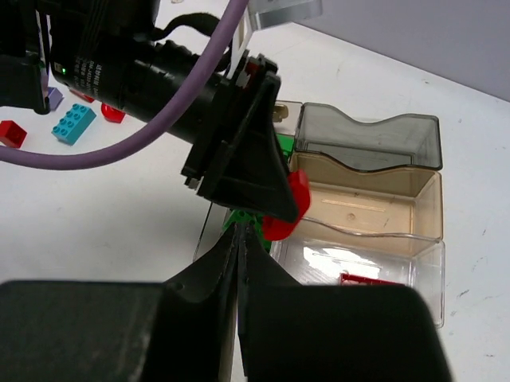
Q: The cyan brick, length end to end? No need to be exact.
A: Tip to tip, the cyan brick measures about 7 cm.
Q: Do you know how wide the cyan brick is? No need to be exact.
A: The estimated width of the cyan brick is 4 cm.
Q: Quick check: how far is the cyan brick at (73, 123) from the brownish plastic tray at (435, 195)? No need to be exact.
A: The segment joining the cyan brick and the brownish plastic tray has a length of 51 cm.
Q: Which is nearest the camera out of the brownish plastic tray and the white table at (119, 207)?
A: In the comparison between the brownish plastic tray and the white table, the closer to the camera is the brownish plastic tray.
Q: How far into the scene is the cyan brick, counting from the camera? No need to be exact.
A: The picture puts the cyan brick at a depth of 48 cm.
